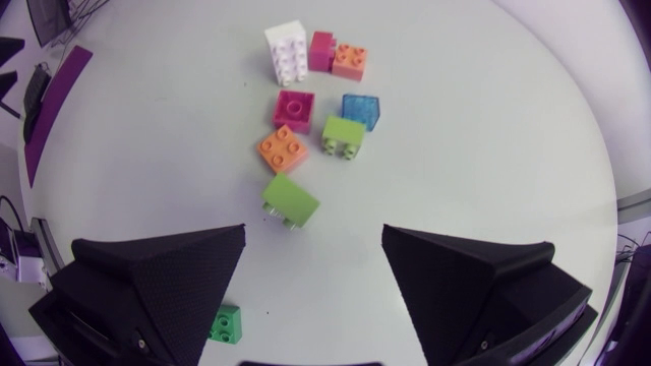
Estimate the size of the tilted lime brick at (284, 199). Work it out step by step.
Physical span: about 3.1 cm
Edge pixels: (267, 186), (309, 219)
Span in pixels = sqrt((309 - 267)^2 + (219 - 186)^2) = 53 px
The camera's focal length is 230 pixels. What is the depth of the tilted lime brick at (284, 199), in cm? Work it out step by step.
Distance = focal length * physical span / span in pixels = 230 * 3.1 / 53 = 13.5 cm
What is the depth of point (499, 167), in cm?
20.1
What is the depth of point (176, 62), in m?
0.239
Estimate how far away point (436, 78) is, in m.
0.227
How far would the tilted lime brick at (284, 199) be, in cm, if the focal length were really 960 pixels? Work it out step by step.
Distance = focal length * physical span / span in pixels = 960 * 3.1 / 53 = 56.2 cm
